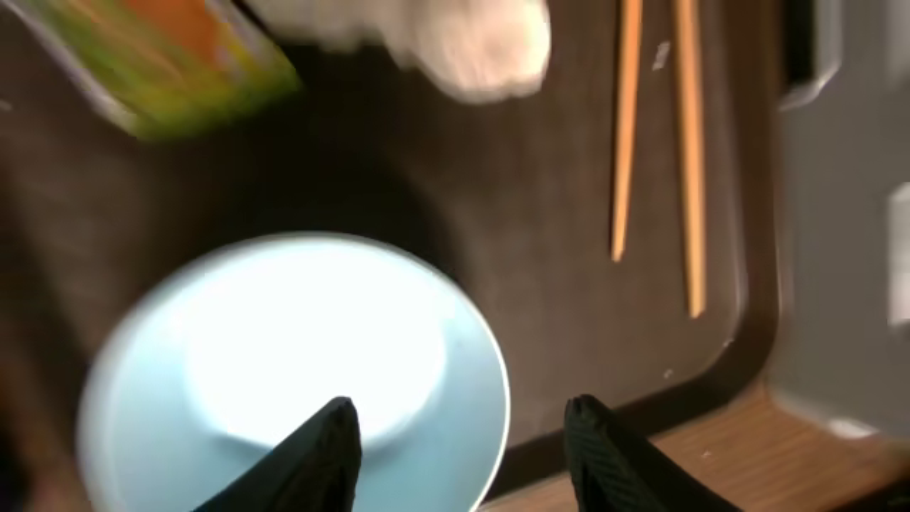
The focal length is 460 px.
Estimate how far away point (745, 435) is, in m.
0.25
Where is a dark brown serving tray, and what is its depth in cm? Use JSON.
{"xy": [553, 214], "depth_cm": 19.6}
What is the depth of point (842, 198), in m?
0.19
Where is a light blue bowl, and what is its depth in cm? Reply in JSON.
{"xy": [285, 354], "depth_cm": 17.6}
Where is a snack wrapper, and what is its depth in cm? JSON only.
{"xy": [162, 57], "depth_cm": 14.4}
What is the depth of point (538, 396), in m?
0.21
